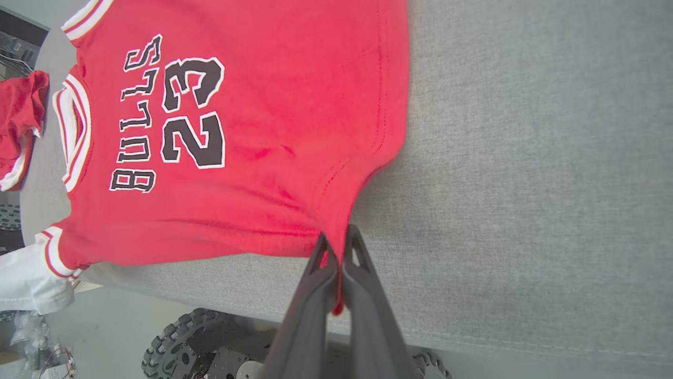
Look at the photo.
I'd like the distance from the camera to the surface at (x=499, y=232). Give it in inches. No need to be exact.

Roughly 5 in

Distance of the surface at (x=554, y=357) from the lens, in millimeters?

Roughly 112 mm

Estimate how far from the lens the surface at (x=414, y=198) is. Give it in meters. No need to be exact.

Roughly 0.14 m

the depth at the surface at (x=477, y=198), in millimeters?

Roughly 125 mm

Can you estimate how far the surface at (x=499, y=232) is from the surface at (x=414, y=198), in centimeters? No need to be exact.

Roughly 4 cm

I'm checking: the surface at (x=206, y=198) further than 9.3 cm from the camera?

Yes

